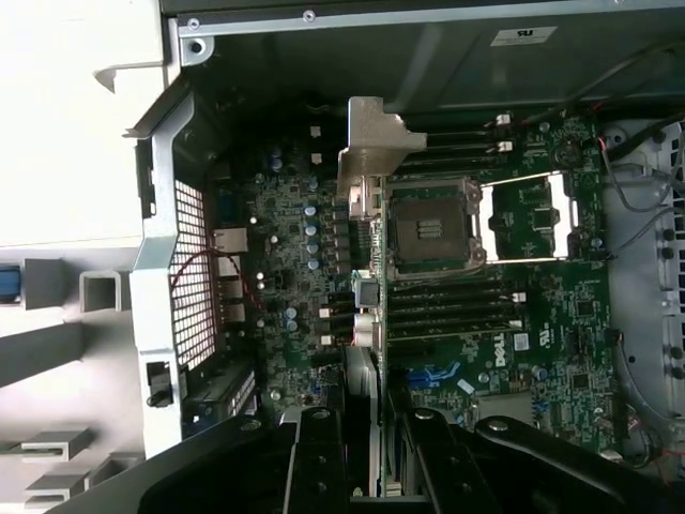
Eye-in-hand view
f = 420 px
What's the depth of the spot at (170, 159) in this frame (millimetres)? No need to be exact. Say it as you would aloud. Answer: one hundred ninety-six millimetres
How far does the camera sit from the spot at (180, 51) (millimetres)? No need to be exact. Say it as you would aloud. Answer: one hundred eighty-two millimetres
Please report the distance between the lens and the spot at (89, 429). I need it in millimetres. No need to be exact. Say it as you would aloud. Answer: three hundred forty-three millimetres
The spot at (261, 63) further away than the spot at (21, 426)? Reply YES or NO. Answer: NO
